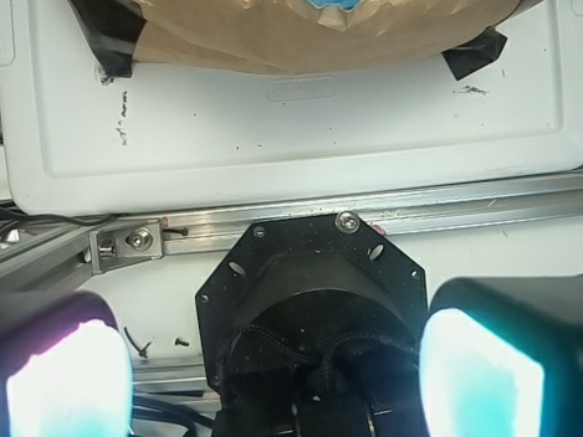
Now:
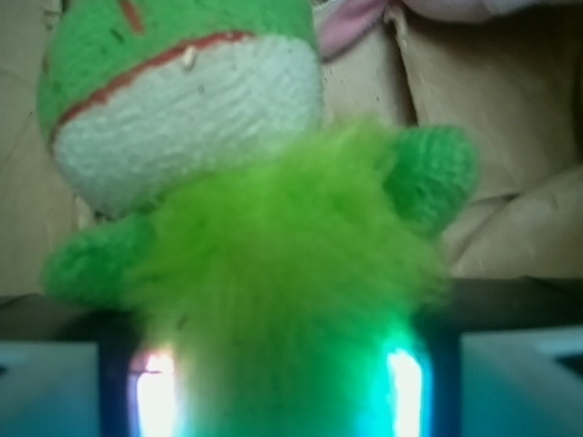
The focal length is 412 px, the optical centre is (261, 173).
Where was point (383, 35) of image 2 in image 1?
out of view
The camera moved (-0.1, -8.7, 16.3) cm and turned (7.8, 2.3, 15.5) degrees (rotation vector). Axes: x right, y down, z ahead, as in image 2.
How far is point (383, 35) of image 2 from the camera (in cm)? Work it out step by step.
Same point in image 1: out of view, so can't triangulate
Depth ~ 12.0 cm
